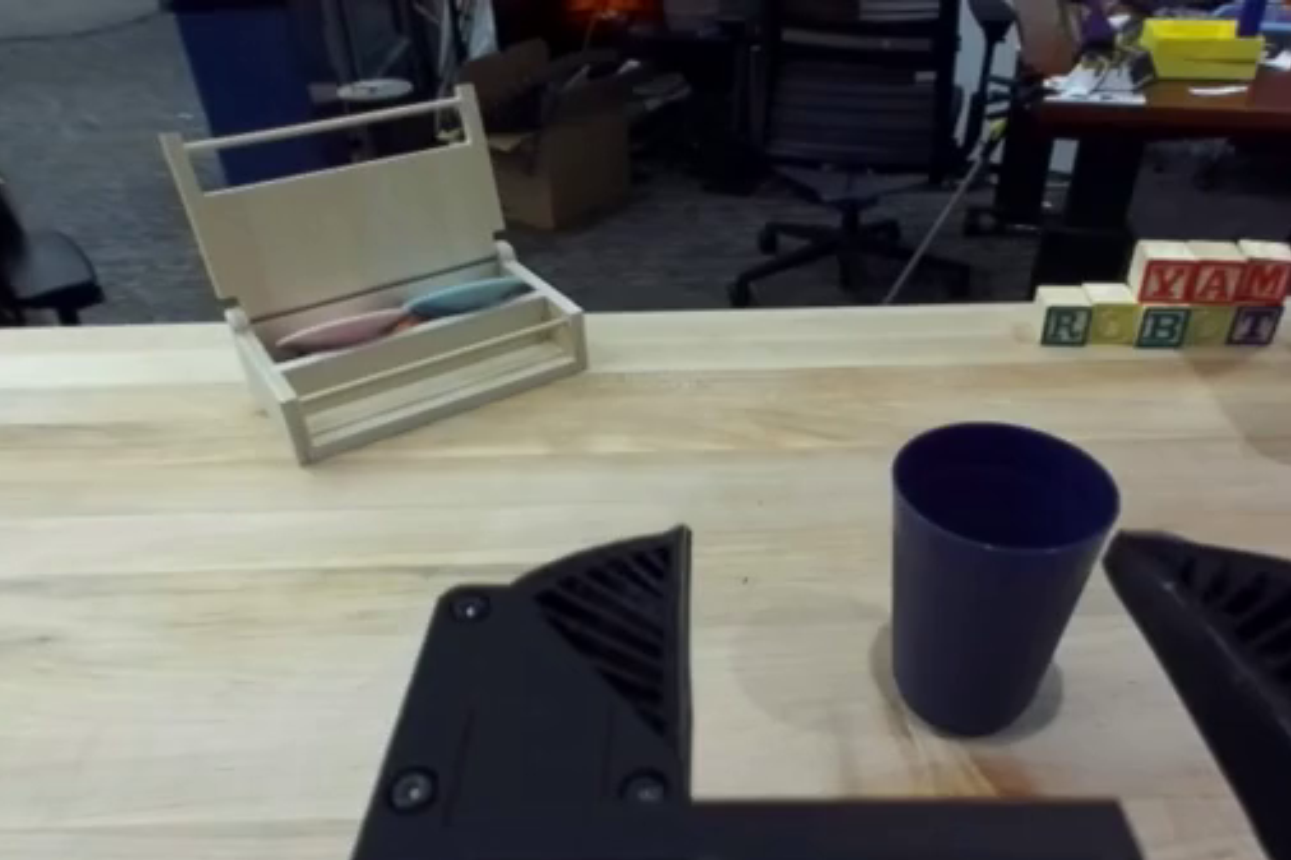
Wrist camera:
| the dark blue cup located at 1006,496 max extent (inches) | 4.4 |
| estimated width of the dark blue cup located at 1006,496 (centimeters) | 6.2 |
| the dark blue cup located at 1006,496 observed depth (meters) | 0.356 |
